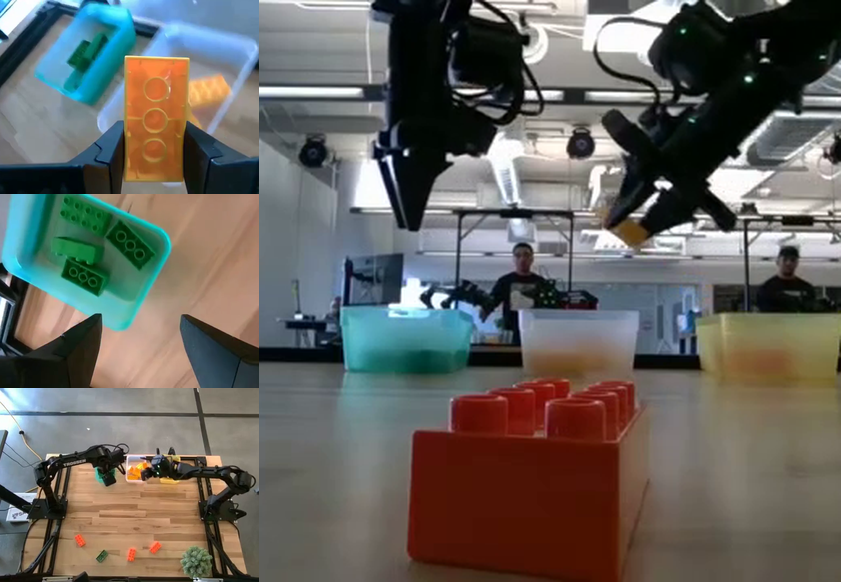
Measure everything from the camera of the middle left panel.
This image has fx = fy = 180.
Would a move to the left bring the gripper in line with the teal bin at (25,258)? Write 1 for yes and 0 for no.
1

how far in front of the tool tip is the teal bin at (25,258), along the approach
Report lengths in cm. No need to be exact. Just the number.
16

